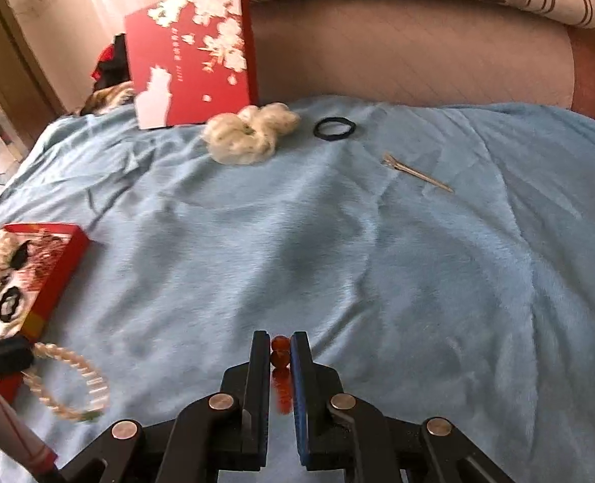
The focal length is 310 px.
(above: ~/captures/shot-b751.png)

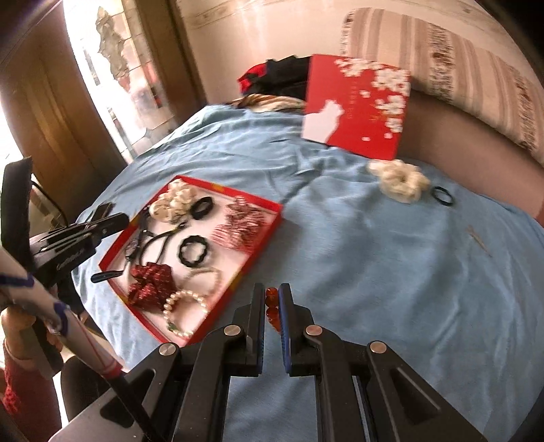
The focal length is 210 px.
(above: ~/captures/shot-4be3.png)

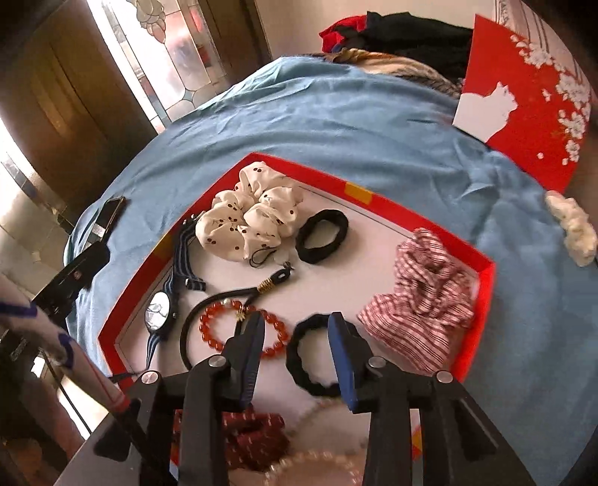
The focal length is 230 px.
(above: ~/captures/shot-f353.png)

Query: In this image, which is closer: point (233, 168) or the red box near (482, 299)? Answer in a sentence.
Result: The red box near (482, 299) sits closer.
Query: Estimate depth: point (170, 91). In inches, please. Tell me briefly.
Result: 22.4 inches.
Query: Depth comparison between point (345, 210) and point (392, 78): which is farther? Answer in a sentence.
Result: The more distant is point (392, 78).
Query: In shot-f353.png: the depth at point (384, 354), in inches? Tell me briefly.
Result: 5.5 inches, roughly.
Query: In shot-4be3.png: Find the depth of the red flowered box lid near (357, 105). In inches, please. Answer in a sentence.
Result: I'd estimate 14.4 inches.
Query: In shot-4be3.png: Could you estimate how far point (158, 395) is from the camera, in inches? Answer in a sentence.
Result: Its depth is about 1.6 inches.
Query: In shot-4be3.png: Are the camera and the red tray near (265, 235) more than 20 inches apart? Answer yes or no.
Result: No
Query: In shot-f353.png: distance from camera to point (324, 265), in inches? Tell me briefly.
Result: 7.1 inches or so.
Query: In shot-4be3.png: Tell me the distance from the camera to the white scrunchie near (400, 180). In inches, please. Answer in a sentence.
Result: The depth is 12.9 inches.
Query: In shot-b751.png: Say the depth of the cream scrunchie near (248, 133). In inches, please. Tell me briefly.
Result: Close to 14.7 inches.
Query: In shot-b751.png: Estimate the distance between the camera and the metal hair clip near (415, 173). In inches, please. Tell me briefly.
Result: Estimated at 12.1 inches.
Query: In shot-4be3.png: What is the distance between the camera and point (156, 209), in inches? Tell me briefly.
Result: Somewhere near 13.7 inches.
